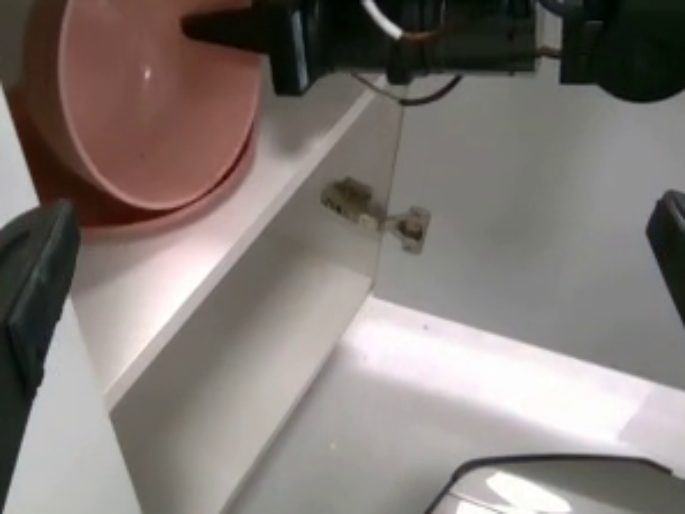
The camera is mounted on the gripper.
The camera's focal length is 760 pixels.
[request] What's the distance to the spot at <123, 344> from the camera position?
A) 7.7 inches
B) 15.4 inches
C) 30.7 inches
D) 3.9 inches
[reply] B) 15.4 inches
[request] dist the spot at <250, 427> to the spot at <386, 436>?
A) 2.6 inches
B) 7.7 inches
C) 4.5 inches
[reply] B) 7.7 inches
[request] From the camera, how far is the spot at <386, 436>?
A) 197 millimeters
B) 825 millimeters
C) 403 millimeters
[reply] B) 825 millimeters
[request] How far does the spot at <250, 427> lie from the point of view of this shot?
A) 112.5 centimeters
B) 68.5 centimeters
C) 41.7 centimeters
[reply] B) 68.5 centimeters
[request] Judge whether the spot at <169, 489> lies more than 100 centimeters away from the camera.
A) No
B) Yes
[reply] A) No
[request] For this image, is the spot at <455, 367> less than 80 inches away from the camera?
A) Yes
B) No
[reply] A) Yes
